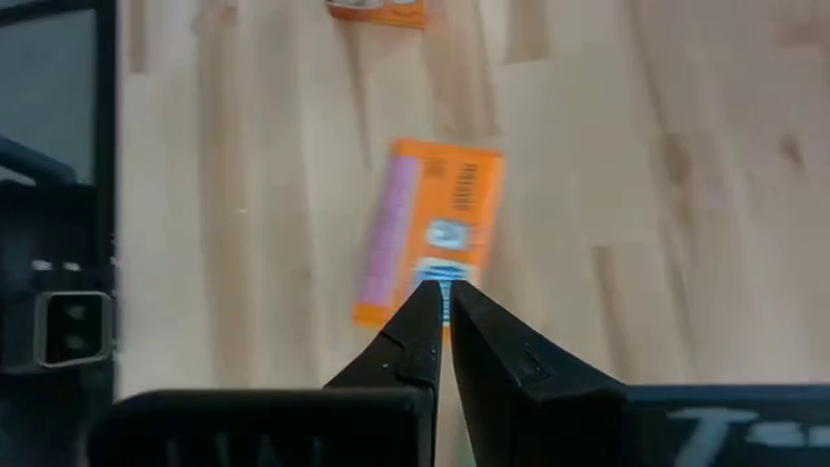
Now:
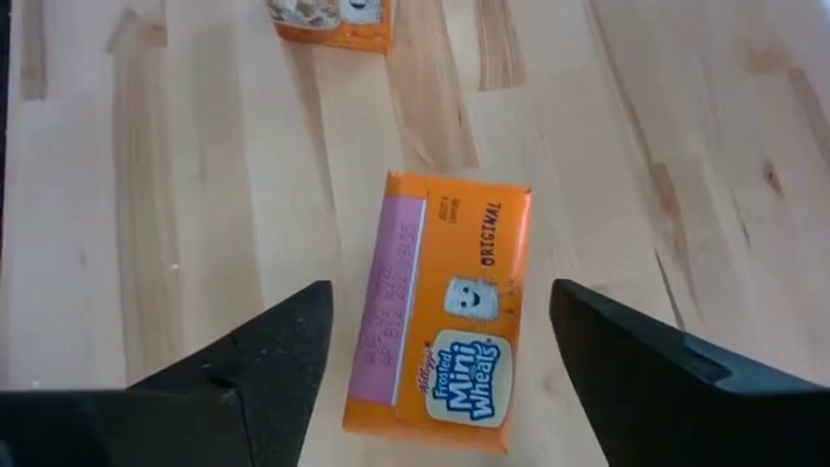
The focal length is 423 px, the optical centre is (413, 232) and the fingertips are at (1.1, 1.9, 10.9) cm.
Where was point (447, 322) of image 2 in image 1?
[428, 251]
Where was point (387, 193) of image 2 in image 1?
[392, 154]
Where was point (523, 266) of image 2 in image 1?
[489, 213]
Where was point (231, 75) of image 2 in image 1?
[291, 51]
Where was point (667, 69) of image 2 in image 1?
[694, 43]
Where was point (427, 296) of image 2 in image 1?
[415, 232]
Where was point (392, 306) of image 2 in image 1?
[390, 239]
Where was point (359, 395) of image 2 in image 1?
[365, 299]
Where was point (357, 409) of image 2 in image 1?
[363, 308]
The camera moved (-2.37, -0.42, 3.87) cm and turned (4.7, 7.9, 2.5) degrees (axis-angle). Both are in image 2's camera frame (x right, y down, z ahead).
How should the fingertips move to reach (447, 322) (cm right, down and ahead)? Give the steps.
Match in image 1: (428, 251)
Lens distortion: small
Without the rotation = (428, 251) rotated by (-4.7, -7.9, -2.5) degrees = (371, 287)
Parallax in x = 371 - 447 = -76 px
Pixels from centre = 371 - 413 = -42 px
Depth = (focal length * move right - pixels from centre * move ahead) / parallax = (423 * (-2.37) - (-42) * 3.87) / (-76) = (-1002.51 - (-162.54)) / (-76) = -839.97 / (-76) = 11.1 cm
Right of the camera = (x - centre x) * depth / focal length = (447 - 413) * 11.1 / 423 = 0.9 cm
Down from the camera = (y - centre y) * depth / focal length = (322 - 232) * 11.1 / 423 = 2.4 cm
Offset = (right, down, depth) - fingertips = (0.9, 2.4, 11.1) - (1.1, 1.9, 10.9) = (-0.2, 0.5, 0.2) cm
Between the fingers? yes
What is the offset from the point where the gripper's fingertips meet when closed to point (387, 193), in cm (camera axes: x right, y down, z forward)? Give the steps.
Match in image 1: (392, 154)
Lens distortion: small
Without the rotation = (392, 154) rotated by (-4.7, -7.9, -2.5) degrees = (331, 191)
Parallax in x = 331 - 387 = -56 px
Pixels from centre = 331 - 413 = -82 px
Depth = (focal length * move right - pixels from centre * move ahead) / parallax = (423 * (-2.37) - (-82) * 3.87) / (-56) = (-1002.51 - (-317.34)) / (-56) = -685.17 / (-56) = 12.2 cm
Right of the camera = (x - centre x) * depth / focal length = (387 - 413) * 12.2 / 423 = -0.7 cm
Down from the camera = (y - centre y) * depth / focal length = (193 - 232) * 12.2 / 423 = -1.1 cm
Offset = (right, down, depth) - fingertips = (-0.7, -1.1, 12.2) - (1.1, 1.9, 10.9) = (-1.8, -3.0, 1.3) cm
Between the fingers? no
